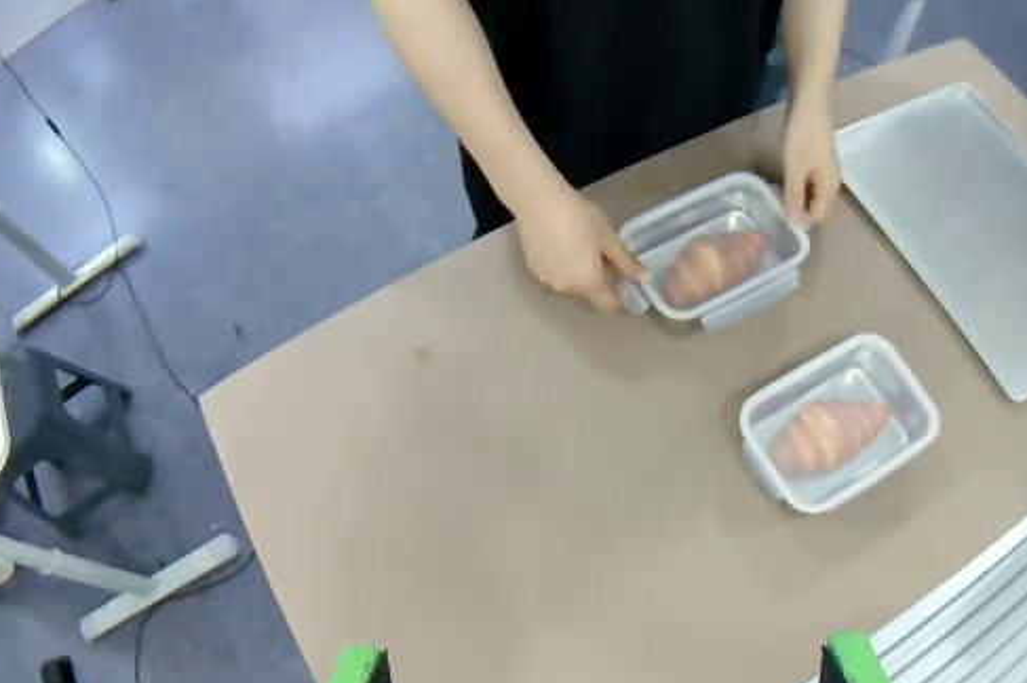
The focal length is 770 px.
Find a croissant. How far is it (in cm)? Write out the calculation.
Pixel: (829, 431)
Opposite edges: (808, 405), (848, 459)
Size in pixels = sqrt((848 - 808)**2 + (459 - 405)**2) = 67 px
Real size ~ 6.9 cm
Distance from the camera = focal length * real size / size in pixels = 770 * 6.9 / 67 = 79.3 cm
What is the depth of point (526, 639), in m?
0.73
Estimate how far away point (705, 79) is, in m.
0.83
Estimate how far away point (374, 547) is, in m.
0.75
